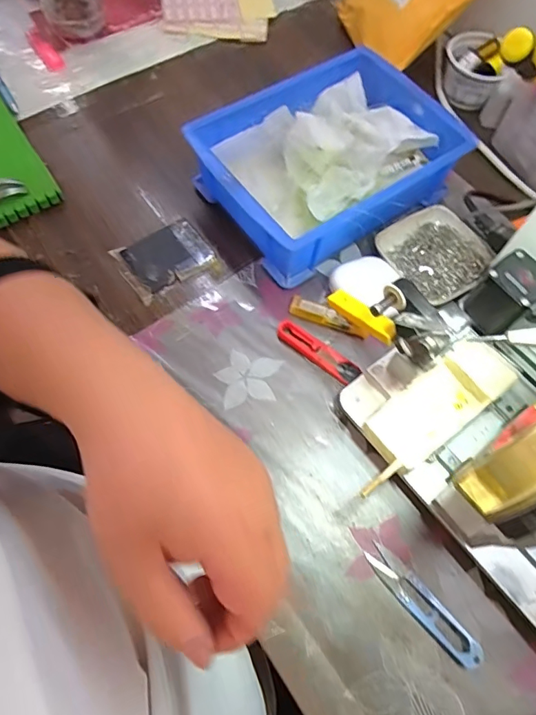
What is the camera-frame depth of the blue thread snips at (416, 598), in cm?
36.3
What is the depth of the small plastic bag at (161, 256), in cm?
48.8
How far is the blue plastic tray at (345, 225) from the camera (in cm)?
49.7
